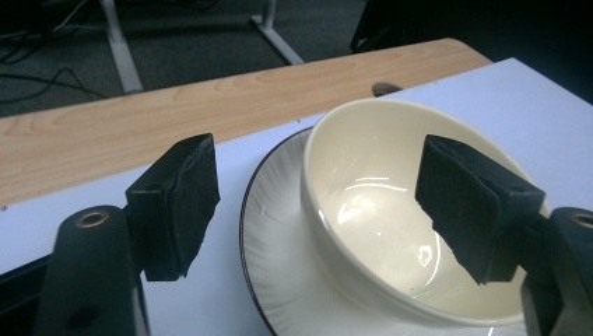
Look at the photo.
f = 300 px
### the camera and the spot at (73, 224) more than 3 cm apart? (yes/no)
yes

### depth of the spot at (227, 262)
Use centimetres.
Its depth is about 17 cm.

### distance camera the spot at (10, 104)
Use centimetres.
Around 106 cm.

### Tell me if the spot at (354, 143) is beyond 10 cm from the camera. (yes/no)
yes

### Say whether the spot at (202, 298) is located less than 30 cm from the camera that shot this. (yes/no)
yes

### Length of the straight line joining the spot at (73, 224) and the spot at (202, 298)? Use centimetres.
That's roughly 11 cm.

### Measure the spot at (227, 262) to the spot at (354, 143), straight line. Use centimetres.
Estimated: 10 cm.

